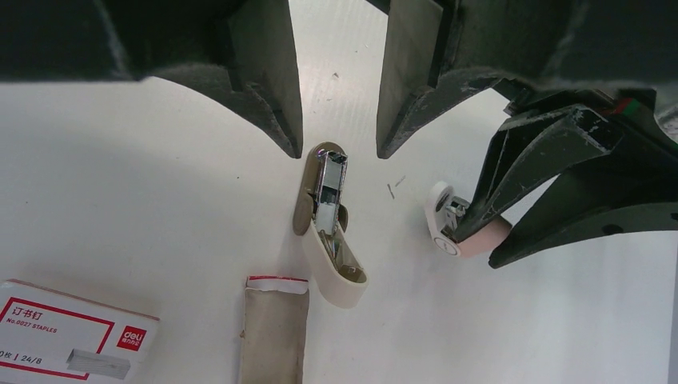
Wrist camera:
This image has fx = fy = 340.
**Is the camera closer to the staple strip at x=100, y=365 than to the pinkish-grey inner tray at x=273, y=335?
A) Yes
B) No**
A

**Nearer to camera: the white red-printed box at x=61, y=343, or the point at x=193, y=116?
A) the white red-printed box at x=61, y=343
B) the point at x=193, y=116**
A

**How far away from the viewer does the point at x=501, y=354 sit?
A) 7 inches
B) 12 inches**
B

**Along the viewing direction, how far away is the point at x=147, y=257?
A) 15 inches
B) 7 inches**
B

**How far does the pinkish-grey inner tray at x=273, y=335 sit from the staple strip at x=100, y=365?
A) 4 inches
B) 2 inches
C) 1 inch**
A

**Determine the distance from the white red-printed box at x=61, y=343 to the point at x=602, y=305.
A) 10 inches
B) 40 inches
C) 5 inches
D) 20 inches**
D

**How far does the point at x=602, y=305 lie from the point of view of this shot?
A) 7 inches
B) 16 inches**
B

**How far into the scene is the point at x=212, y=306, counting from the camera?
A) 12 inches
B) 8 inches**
B

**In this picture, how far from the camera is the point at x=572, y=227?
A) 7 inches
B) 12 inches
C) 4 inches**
A

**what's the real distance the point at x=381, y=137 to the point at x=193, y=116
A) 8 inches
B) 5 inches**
B

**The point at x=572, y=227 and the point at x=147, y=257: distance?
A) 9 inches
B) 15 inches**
A

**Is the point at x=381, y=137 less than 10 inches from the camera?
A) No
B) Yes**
B

